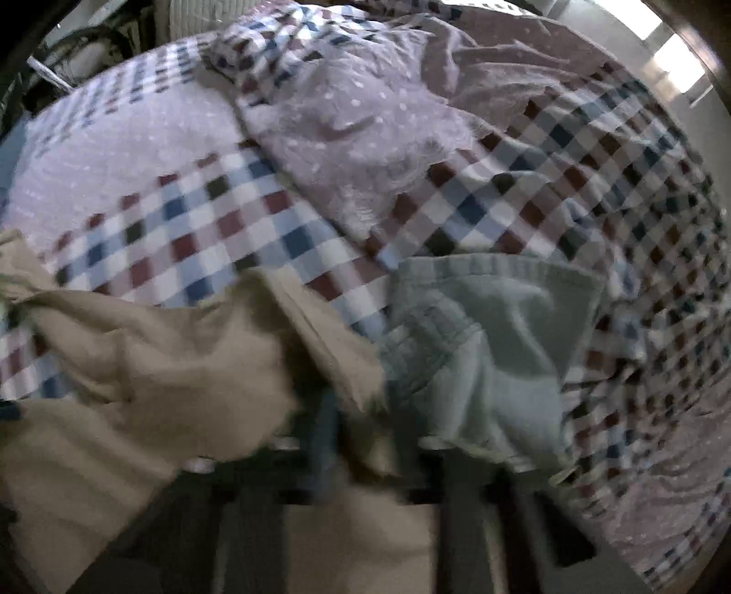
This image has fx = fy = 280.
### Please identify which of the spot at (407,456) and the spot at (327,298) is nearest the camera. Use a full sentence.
Comparing how far the spot at (407,456) and the spot at (327,298) are from the camera, the nearer is the spot at (407,456).

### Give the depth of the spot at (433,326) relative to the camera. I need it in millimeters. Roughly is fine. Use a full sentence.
The spot at (433,326) has a depth from the camera of 207 mm.

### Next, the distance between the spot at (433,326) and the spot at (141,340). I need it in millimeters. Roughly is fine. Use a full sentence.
A straight line from the spot at (433,326) to the spot at (141,340) would be 222 mm long.

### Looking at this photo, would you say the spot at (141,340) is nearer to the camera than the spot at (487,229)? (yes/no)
yes

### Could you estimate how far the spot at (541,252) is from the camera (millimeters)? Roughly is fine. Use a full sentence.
The camera is separated from the spot at (541,252) by 225 mm.

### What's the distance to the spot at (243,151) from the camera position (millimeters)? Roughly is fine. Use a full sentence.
The spot at (243,151) is at a depth of 250 mm.

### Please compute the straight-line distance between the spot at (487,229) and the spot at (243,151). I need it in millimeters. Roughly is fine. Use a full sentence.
The Euclidean distance from the spot at (487,229) to the spot at (243,151) measures 267 mm.

